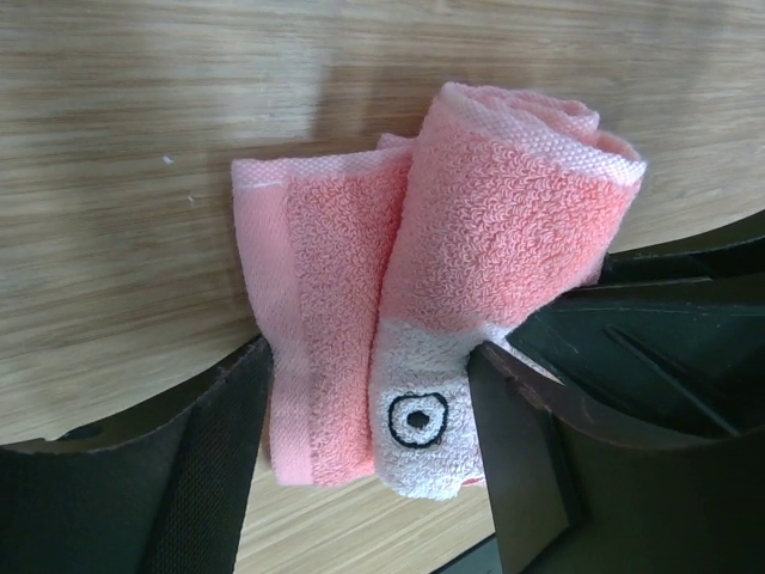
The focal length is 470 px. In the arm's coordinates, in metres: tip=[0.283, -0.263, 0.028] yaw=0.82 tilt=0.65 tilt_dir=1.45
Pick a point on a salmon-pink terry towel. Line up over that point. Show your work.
Salmon-pink terry towel: pixel (521, 191)
Going straight down, the gripper lands at: (373, 347)
Gap right in the picture ≈ 0.019 m
Gap up in the picture ≈ 0.057 m
Picture right, in the arm's axes = (cos(yaw), sin(yaw)) = (cos(0.82), sin(0.82)) = (0.682, 0.731)
Picture up, in the arm's axes = (-sin(yaw), cos(yaw)) = (-0.731, 0.682)
Move = gap right × picture right + gap up × picture up = 0.019 × (0.682, 0.731) + 0.057 × (-0.731, 0.682) = (-0.029, 0.053) m
Target = tip + move = (0.283, -0.263) + (-0.029, 0.053) = (0.254, -0.210) m
Length of the move = √((-0.029)² + 0.053²) = 0.060 m
Already lined up (within 0.02 m)? 0.060 ≥ 0.02, so no
